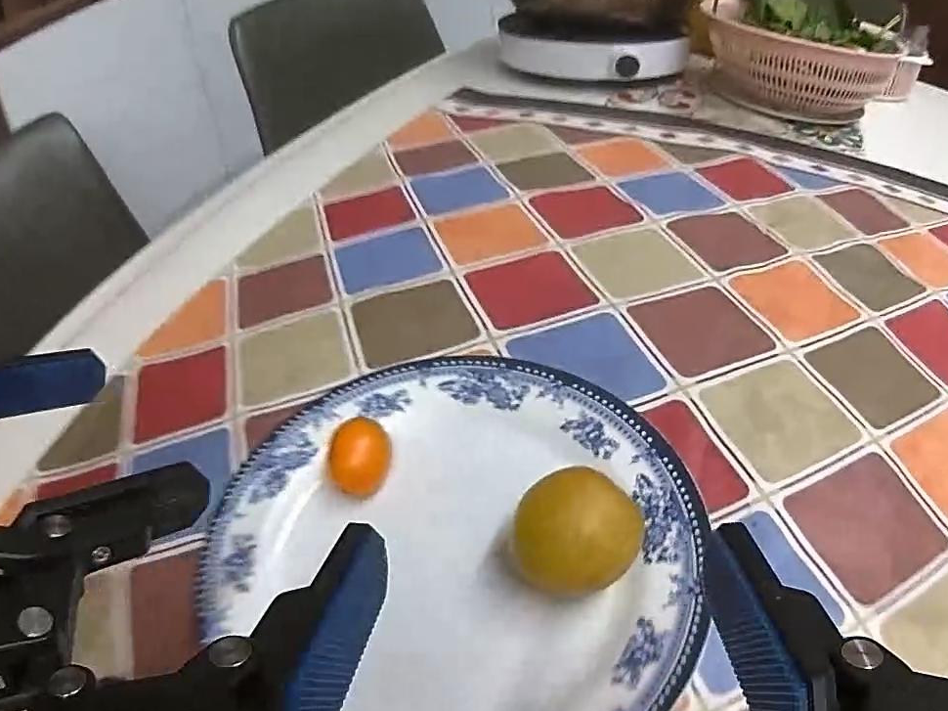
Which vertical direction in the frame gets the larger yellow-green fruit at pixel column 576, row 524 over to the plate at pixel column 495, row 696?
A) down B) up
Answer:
A
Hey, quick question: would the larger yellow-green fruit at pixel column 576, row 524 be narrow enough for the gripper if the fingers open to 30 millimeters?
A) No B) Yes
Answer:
A
